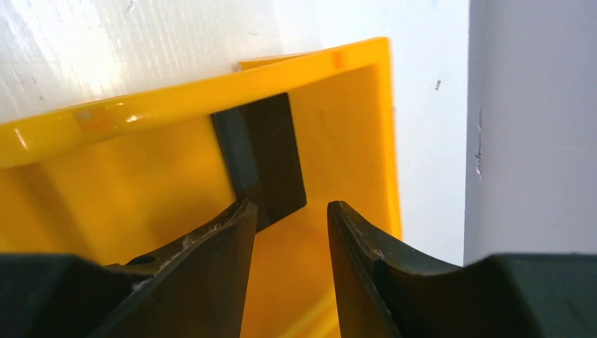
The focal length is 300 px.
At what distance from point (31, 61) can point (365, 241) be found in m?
0.149

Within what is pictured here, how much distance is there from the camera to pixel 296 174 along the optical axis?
0.216 metres

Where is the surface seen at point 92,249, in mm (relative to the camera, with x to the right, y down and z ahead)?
(-101, 41, 149)

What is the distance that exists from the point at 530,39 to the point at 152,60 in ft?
1.281

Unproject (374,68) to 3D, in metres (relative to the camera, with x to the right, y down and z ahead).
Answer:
(0.036, -0.046, 0.140)

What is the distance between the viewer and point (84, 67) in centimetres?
13.5

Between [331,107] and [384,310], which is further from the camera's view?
[331,107]

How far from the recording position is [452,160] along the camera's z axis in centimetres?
37.8

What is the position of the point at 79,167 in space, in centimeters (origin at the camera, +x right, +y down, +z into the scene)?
(-10.0, 0.0, 13.9)

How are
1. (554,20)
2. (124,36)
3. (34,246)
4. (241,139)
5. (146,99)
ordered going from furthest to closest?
(554,20)
(241,139)
(124,36)
(34,246)
(146,99)

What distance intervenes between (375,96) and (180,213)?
0.124 meters

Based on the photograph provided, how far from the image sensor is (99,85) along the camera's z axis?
140 mm

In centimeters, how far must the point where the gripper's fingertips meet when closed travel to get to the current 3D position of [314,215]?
7.4

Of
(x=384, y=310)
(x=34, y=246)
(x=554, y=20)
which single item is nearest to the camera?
(x=384, y=310)

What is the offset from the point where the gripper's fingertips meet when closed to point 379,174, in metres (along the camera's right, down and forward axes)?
(0.046, -0.015, 0.012)

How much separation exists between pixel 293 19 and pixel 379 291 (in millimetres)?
181

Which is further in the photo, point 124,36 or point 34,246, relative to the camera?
point 124,36

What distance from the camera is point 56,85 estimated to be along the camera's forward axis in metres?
0.130

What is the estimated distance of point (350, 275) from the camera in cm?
9.7

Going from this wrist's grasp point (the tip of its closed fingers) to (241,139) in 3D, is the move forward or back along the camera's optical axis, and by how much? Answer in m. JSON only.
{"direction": "forward", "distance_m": 0.037}

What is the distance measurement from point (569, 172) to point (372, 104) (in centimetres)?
35.1

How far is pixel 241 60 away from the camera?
0.181 m

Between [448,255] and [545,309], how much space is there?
460 millimetres

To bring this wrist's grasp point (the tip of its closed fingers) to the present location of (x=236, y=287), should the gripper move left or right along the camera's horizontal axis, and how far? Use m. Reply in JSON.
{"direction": "left", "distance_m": 0.019}

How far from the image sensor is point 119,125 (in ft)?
0.279

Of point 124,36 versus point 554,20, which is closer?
point 124,36

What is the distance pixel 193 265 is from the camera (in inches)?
2.69
